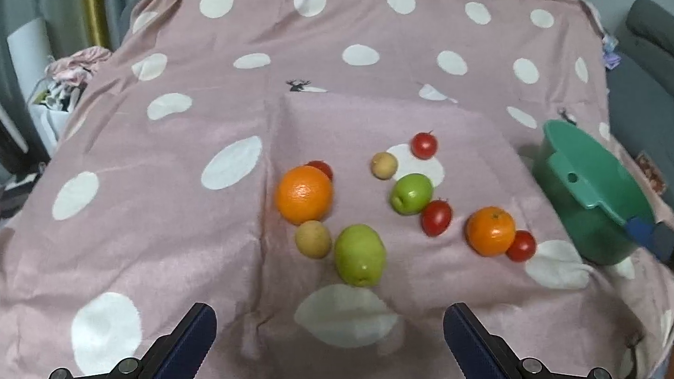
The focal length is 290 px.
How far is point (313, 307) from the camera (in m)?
0.183
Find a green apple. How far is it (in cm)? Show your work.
Pixel: (411, 193)
Edges: (396, 181), (425, 206)
Apparent size = √((425 − 396)² + (206 − 181)²) = 38 px
Real size ≈ 3.3 cm
Depth = focal length × real size ÷ apparent size = 290 × 3.3 ÷ 38 = 25.2 cm
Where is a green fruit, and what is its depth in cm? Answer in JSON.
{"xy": [361, 255], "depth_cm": 18.6}
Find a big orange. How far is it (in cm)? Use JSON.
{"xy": [304, 195], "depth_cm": 20.9}
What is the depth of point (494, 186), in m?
0.267
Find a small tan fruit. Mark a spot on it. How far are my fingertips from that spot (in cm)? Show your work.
Where the fingertips would meet: at (330, 297), depth ≈ 13.1 cm
Small tan fruit: at (313, 239), depth ≈ 20.6 cm
Forward = object depth − fingertip depth = 20.6 − 13.1 = 7.5 cm
Right of the fingertips ≈ -1.3 cm
Down from the fingertips ≈ -2.3 cm
Total distance = √(forward² + right² + down²) = √(7.5² + (-1.3)² + (-2.3)²) = 8.0 cm
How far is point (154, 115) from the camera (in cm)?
32.0
